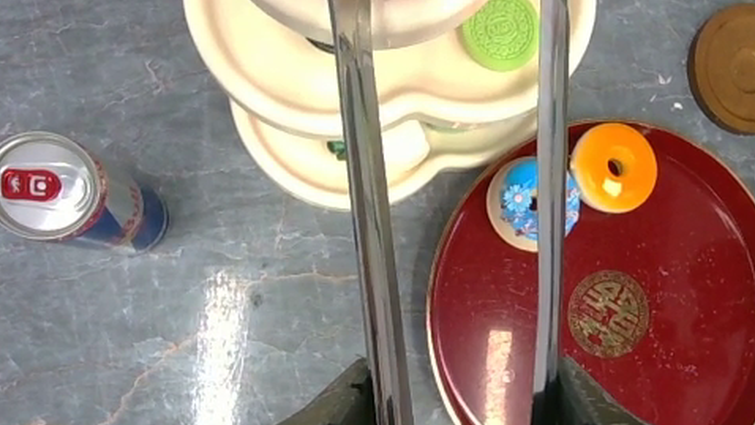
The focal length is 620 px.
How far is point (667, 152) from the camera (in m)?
0.502
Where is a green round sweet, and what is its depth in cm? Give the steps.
Location: (499, 33)
Endpoints: (477, 61), (532, 5)
Size in pixels = sqrt((532 - 477)**2 + (61 - 5)**2) = 78 px
Actual size ~ 4.4 cm
Distance = focal length * actual size / size in pixels = 620 * 4.4 / 78 = 35.0 cm
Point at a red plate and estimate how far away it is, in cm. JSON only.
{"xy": [675, 318], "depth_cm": 51.1}
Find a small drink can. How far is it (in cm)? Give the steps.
Location: (46, 190)
Endpoints: (67, 243), (81, 147)
Size in pixels = sqrt((81 - 67)**2 + (243 - 147)**2) = 97 px
Actual size ~ 4.7 cm
Distance = focal length * actual size / size in pixels = 620 * 4.7 / 97 = 30.0 cm
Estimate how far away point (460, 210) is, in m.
0.450
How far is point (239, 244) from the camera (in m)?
0.438
